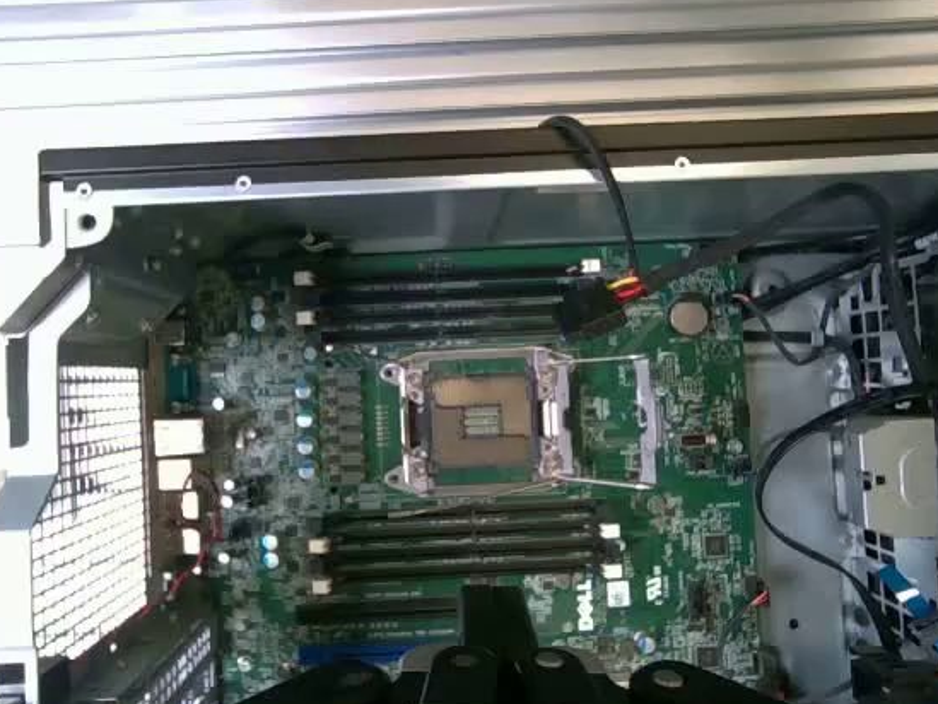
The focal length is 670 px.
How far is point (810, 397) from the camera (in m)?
0.37
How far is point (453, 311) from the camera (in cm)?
36.0
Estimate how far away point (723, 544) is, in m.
0.35
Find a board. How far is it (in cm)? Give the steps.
Position in the image: (293, 380)
Opposite edges: (217, 480), (747, 461)
Size in pixels = √((747 - 217)² + (480 - 461)²) = 530 px
Actual size ≈ 28.2 cm
Distance from the camera = focal length × actual size / size in pixels = 670 × 28.2 / 530 = 35.6 cm
